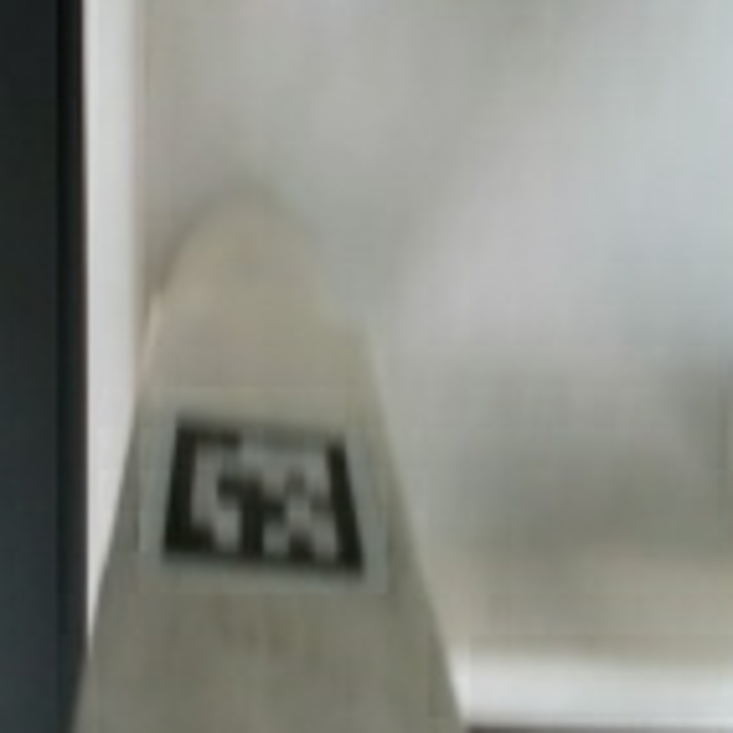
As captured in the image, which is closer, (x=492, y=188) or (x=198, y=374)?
(x=198, y=374)

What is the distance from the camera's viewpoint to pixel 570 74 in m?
0.152

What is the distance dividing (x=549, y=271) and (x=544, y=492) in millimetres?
27

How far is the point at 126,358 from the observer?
14.0cm

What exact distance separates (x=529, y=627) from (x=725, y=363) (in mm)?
49

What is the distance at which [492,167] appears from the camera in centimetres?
15.4

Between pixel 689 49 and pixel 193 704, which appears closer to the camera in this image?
pixel 193 704

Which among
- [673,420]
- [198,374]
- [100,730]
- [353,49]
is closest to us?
[100,730]

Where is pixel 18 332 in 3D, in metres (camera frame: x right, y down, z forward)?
(-0.064, -0.004, 0.147)

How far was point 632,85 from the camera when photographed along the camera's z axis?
15.5 centimetres

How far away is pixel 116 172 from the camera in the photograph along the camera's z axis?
0.140 m

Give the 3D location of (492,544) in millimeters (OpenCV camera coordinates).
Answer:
(26, 21, 170)

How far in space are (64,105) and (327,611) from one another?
9.1 cm

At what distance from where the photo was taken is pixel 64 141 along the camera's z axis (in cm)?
14.1

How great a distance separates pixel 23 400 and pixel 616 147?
11.4cm

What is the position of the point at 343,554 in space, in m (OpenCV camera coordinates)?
(-0.002, 0.010, 0.080)

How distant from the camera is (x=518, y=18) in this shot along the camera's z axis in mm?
148

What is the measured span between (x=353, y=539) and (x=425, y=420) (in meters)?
0.081

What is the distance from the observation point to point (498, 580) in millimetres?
170

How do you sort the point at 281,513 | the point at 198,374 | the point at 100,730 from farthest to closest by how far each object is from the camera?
the point at 198,374
the point at 281,513
the point at 100,730

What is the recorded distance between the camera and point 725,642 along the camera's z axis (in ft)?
0.576

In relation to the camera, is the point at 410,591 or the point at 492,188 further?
the point at 492,188
